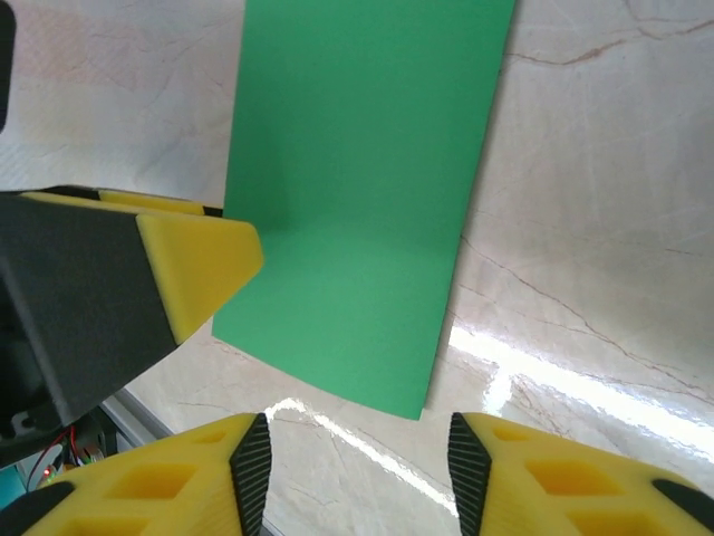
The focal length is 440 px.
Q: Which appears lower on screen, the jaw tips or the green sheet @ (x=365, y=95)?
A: the jaw tips
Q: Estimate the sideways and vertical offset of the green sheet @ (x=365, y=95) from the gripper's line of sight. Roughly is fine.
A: 0.00 m right / 0.06 m up
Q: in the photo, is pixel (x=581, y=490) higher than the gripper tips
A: no
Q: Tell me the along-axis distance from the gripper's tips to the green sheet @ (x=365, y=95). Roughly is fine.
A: about 0.09 m
